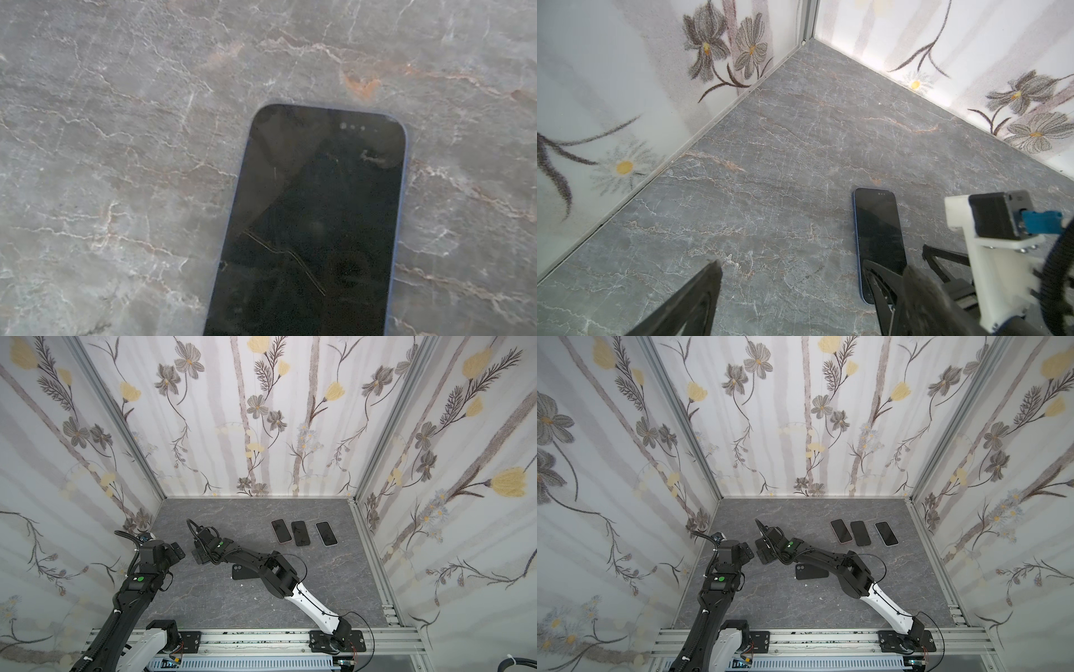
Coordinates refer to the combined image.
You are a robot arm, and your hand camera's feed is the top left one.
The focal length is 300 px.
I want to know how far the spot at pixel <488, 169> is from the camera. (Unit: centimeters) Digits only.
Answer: 12.4
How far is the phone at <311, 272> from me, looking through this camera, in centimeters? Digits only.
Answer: 11.9
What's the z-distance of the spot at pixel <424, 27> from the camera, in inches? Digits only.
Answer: 6.0
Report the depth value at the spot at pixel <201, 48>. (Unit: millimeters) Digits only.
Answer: 180
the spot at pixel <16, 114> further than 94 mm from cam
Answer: yes
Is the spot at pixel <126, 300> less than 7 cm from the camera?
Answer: no
